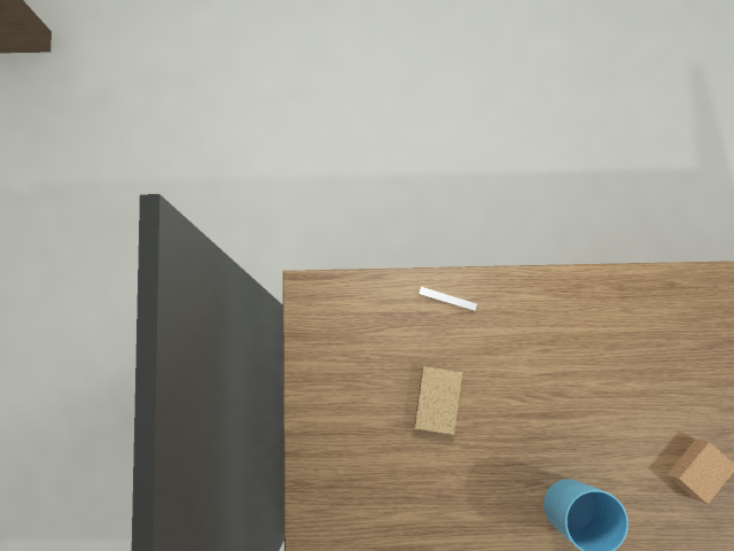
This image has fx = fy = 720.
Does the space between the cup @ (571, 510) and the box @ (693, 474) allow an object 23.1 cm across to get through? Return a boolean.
false

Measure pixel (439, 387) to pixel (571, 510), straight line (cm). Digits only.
27.5

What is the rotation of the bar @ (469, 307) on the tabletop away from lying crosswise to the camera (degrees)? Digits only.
17

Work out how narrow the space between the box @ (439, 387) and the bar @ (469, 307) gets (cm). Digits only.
9.9

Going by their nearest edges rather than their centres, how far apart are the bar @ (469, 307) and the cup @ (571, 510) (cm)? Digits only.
29.1

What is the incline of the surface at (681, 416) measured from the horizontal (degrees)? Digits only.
0

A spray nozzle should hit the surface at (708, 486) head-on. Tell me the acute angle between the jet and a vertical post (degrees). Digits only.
0

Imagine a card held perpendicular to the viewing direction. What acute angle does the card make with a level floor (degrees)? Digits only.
8

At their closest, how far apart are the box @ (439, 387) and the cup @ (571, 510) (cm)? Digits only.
16.8

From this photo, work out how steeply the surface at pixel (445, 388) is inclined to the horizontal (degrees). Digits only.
0

